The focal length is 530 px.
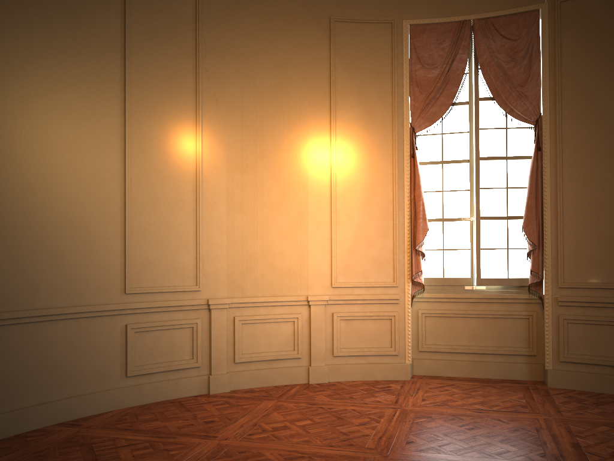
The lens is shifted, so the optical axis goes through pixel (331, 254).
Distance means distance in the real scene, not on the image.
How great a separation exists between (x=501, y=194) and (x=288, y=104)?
2.39 m

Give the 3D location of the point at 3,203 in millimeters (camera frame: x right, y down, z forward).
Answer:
(-2342, -371, 3801)

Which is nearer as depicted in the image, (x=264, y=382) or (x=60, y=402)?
(x=60, y=402)

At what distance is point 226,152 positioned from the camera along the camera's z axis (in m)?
5.16

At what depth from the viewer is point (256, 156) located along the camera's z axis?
5296 millimetres

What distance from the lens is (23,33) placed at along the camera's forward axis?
3.94m

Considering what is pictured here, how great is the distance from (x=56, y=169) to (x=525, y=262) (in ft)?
14.5

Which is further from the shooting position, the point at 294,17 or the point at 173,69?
the point at 294,17

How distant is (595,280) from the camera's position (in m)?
4.99

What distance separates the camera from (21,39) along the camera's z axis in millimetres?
3929

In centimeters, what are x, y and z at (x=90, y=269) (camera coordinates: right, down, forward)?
(-197, 12, 435)

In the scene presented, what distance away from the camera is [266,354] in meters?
5.29

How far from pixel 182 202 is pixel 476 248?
9.78 feet

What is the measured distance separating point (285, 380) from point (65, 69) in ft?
11.1

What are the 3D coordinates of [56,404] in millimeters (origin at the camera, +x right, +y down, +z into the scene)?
(-2111, 1149, 4083)

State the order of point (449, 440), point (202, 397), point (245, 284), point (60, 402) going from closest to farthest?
point (449, 440) → point (60, 402) → point (202, 397) → point (245, 284)

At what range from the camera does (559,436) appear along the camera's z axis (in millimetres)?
3728

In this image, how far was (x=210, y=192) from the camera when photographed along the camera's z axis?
5075mm

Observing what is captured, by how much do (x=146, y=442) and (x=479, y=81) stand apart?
461cm

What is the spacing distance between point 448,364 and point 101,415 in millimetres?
3403

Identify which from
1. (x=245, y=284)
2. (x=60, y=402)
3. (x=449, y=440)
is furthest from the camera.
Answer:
(x=245, y=284)

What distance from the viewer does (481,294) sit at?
5584 millimetres

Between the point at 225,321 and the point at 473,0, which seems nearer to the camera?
the point at 225,321
